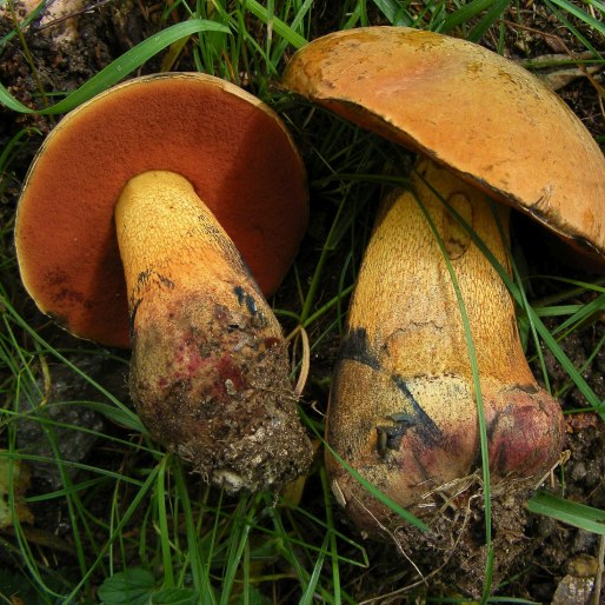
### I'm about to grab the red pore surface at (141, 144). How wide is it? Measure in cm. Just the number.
8.1

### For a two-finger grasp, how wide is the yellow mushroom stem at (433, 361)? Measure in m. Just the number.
0.055

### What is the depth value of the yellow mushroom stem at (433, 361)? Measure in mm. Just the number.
263

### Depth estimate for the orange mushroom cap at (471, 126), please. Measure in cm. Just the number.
24.1

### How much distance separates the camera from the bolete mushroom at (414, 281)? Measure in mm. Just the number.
272

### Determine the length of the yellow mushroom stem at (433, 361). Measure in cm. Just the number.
10.0

